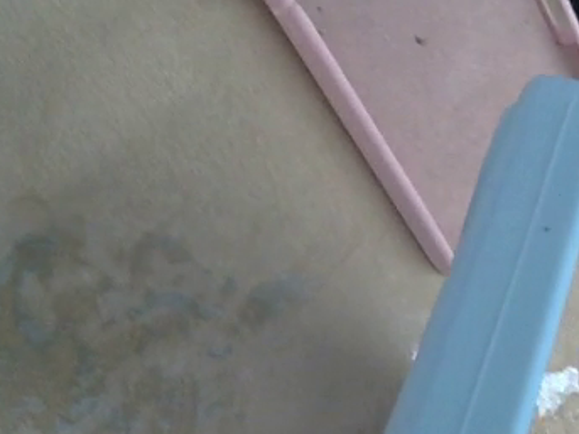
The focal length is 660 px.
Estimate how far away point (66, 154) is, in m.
0.143
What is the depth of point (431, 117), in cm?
18.1
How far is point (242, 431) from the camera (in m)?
0.169
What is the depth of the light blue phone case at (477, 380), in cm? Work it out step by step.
Physical size ≈ 1.1 cm
Edge pixels: (416, 360), (535, 399)
Apparent size = sqrt((535 - 416)^2 + (399 - 360)^2) = 125 px
Distance = focal length * physical size / apparent size = 660 * 1.1 / 125 = 5.8 cm
